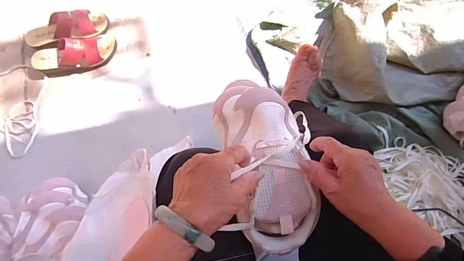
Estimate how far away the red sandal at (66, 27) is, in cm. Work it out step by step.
Opposite edges: (23, 37), (107, 17)
Physical size ≈ 24.9 cm
Size in the image = sqrt((107 - 23)^2 + (37 - 17)^2) = 86 px
Focal length ≈ 300 px
Depth = focal length * physical size / size in the image = 300 * 24.9 / 86 = 86.9 cm
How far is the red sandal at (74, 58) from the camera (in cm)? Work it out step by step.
Opposite edges: (30, 62), (116, 49)
Physical size ≈ 24.6 cm
Size in the image = sqrt((116 - 30)^2 + (62 - 49)^2) = 87 px
Depth = focal length * physical size / size in the image = 300 * 24.6 / 87 = 84.8 cm
